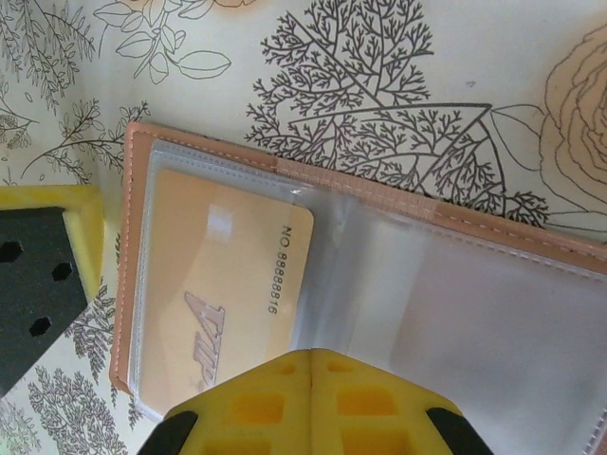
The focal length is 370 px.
distance camera to the point at x=96, y=349 (m): 0.16
the point at x=364, y=252/the point at x=553, y=21 closer to camera: point at x=553, y=21
depth at the point at x=221, y=375 (m): 0.13
measured distance the point at x=171, y=391 to the point at x=364, y=252 (m): 0.10
estimated 3D distance, the point at x=96, y=349 to the point at x=553, y=21 (m): 0.19
camera proximity the point at x=171, y=391 vs the point at x=578, y=202: point at x=578, y=202
camera-to-point at x=283, y=356 distance (m): 0.08
